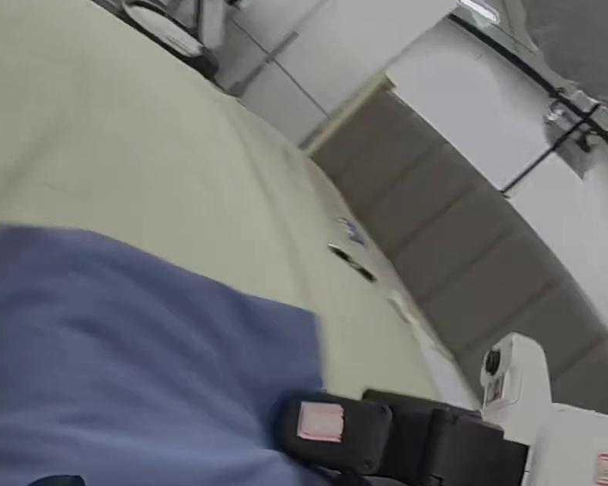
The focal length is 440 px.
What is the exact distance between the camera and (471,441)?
184 mm

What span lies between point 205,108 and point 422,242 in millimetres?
639

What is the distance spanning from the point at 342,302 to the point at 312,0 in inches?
140.45

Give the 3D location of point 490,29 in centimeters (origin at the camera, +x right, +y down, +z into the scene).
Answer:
(343.8, -379.9, 692.3)

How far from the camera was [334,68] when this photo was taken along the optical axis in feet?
9.96

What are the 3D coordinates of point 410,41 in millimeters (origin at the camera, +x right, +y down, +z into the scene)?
(745, -1332, 2711)

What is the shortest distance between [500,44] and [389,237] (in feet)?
24.17

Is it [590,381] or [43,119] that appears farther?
[590,381]

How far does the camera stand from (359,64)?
9.512 ft

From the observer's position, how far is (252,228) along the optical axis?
1.578 ft

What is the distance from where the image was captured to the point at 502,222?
3.298 ft

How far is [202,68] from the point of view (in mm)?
2471

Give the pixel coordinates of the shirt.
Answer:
(135, 400)

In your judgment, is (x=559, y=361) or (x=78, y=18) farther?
(x=559, y=361)

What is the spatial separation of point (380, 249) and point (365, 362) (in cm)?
70.2

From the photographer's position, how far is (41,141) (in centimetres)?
26.0

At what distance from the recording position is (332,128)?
1.40 meters

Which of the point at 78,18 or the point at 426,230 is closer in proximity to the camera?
the point at 78,18
